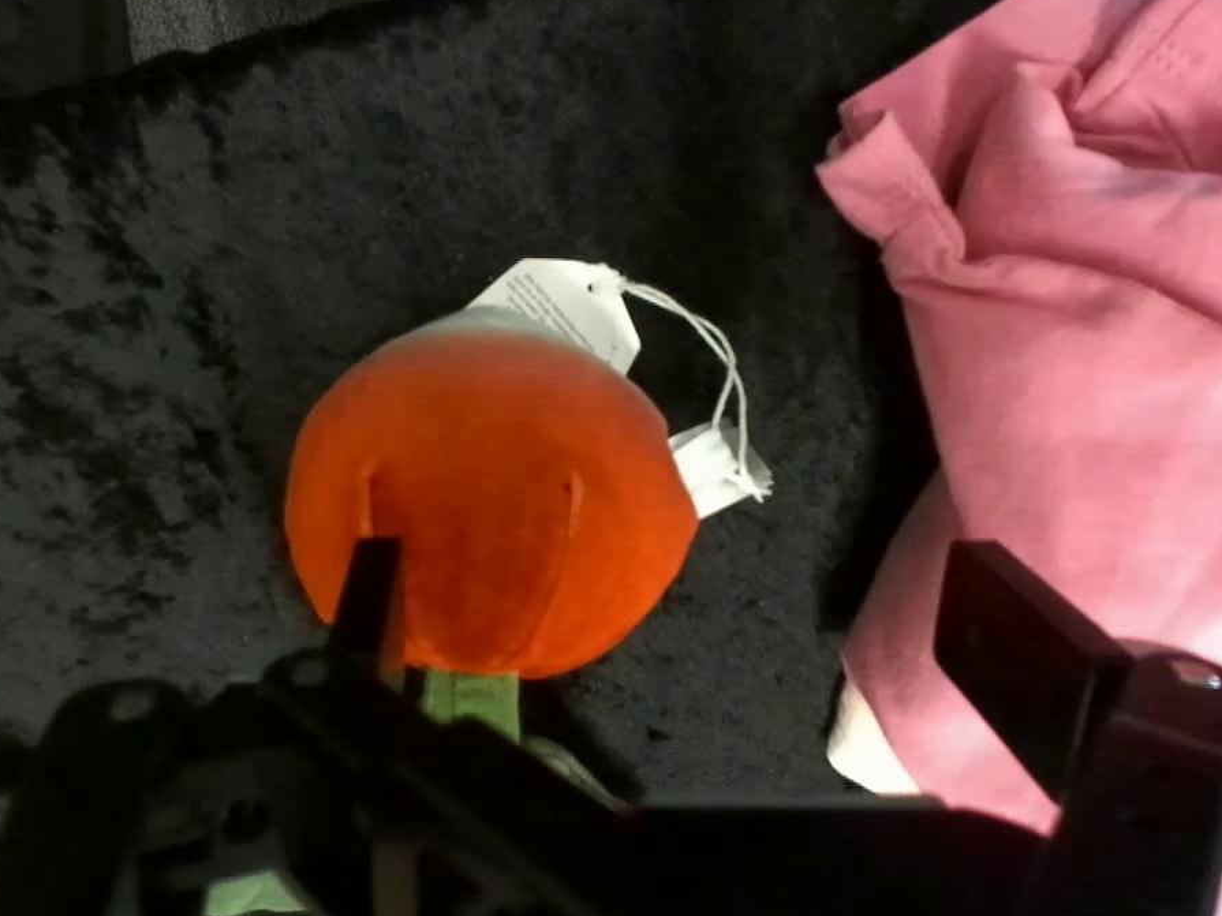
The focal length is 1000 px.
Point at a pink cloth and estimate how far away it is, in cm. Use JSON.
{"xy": [1091, 167], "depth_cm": 18.2}
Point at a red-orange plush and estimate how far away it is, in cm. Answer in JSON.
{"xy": [485, 447], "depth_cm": 18.3}
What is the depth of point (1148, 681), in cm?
11.5
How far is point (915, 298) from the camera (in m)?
0.206
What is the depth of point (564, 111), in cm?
21.9
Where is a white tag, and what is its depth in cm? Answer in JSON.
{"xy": [545, 290], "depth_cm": 23.0}
